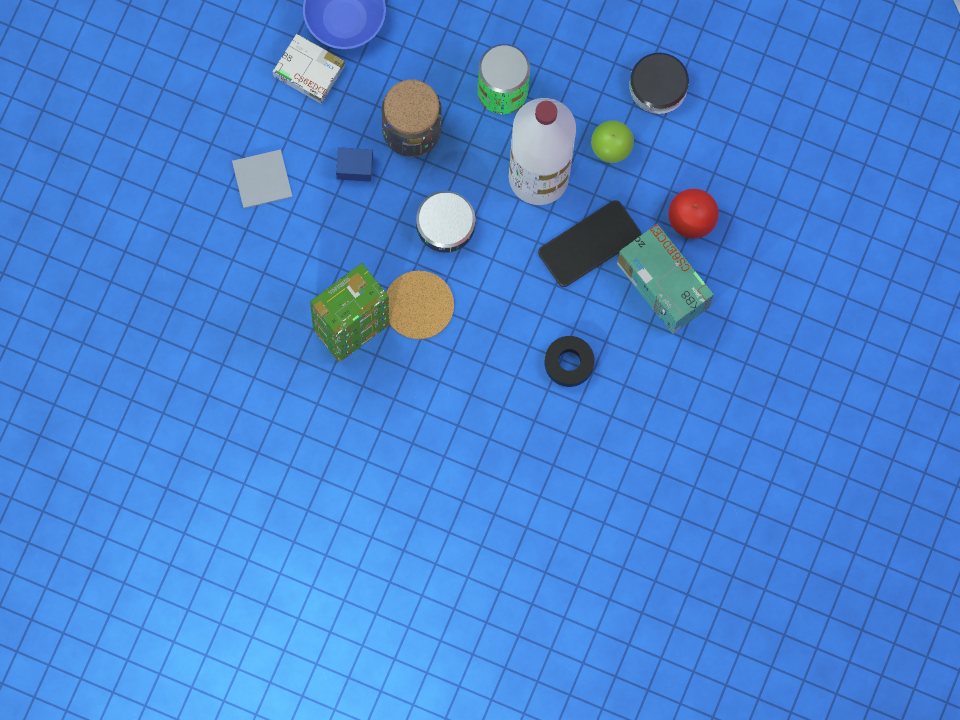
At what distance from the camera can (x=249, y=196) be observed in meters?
5.33

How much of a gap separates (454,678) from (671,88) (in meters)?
0.91

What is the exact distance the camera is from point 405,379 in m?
5.27

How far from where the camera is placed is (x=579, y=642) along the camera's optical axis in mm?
5187

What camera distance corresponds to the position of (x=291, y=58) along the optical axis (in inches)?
210.88

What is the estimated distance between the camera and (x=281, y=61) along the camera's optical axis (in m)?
5.36

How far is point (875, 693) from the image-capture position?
5.18 meters

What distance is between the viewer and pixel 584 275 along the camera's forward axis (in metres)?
5.31

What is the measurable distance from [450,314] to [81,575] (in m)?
0.64

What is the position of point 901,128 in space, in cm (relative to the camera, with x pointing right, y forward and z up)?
(61.4, 537.4, 33.7)

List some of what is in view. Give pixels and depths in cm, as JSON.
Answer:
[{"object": "block", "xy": [354, 164], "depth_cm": 531.2}]

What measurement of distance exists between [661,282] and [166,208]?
2.375ft

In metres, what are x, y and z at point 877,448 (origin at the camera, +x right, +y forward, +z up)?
(0.567, 5.261, -0.126)

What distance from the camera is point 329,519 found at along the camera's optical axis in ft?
17.13

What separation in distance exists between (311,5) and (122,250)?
45.4 centimetres
